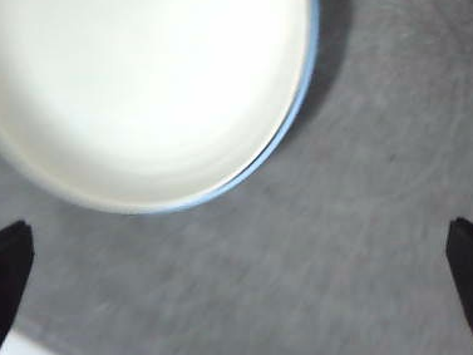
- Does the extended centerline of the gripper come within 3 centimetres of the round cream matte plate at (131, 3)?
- No.
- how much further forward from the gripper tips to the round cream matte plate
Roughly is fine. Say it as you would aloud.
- Twenty centimetres.
